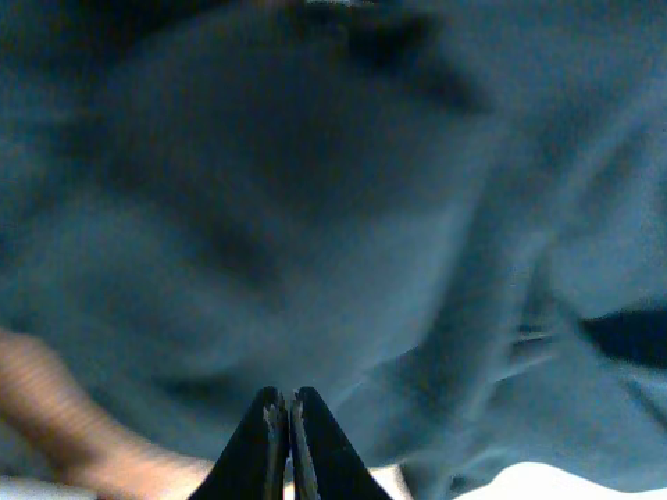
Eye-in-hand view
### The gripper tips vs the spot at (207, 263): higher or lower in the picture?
Lower.

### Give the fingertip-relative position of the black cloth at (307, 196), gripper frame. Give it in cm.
Right: 0.8 centimeters; up: 1.9 centimeters; forward: 8.0 centimeters.

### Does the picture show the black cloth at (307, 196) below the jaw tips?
No.

